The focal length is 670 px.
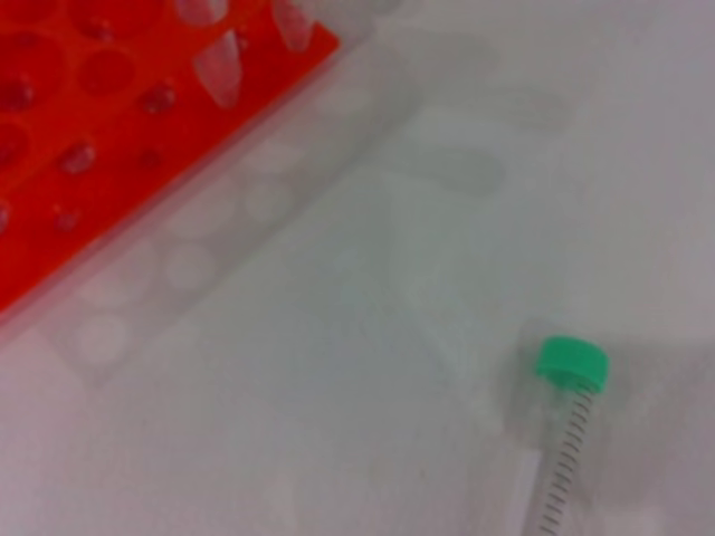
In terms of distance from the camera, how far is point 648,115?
29.3 cm

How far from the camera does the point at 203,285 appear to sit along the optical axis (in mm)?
252

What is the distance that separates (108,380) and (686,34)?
28.7 centimetres

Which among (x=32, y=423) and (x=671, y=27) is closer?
(x=32, y=423)

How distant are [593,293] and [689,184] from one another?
6.8 cm

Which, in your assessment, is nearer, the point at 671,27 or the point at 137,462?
the point at 137,462

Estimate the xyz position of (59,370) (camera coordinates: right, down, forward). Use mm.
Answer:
(-106, 35, 236)

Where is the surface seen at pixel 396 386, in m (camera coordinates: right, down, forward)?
(0.011, 0.042, 0.240)

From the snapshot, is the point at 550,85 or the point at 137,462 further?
the point at 550,85

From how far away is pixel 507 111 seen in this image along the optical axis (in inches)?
11.40

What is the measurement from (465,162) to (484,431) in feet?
0.361

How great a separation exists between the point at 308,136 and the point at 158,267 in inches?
3.18

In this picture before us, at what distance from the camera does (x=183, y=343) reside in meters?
0.242

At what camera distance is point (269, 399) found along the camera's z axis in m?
0.235

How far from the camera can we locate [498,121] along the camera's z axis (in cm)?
28.8

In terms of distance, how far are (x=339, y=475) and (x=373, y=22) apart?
0.638 ft

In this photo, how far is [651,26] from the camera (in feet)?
1.022

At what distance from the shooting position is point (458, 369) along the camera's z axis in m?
0.244

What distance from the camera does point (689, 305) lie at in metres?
0.259

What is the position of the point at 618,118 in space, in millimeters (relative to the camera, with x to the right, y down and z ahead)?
(108, -65, 292)

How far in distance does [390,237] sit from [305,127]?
60 mm
